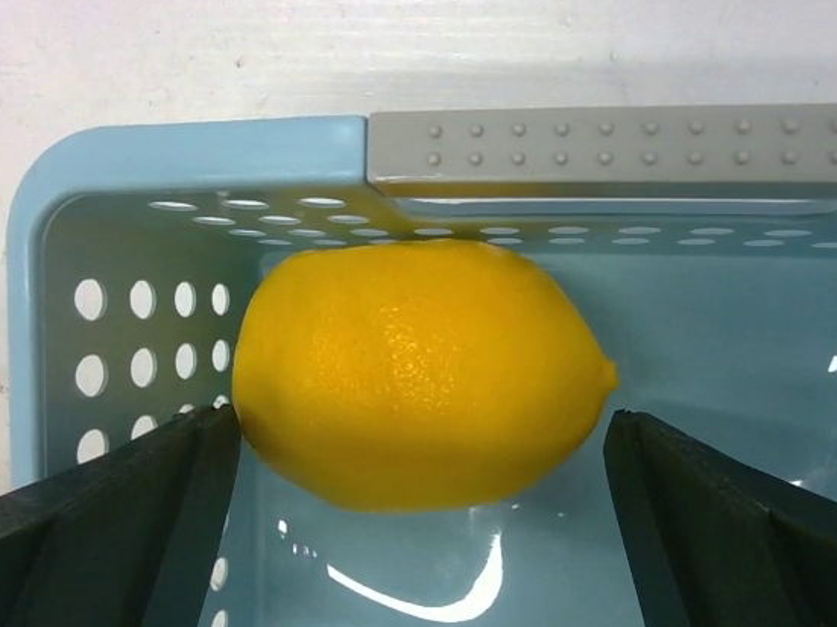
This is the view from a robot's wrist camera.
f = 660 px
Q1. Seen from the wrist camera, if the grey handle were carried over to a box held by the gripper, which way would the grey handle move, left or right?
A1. left

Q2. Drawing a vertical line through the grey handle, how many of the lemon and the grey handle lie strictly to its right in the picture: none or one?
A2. none

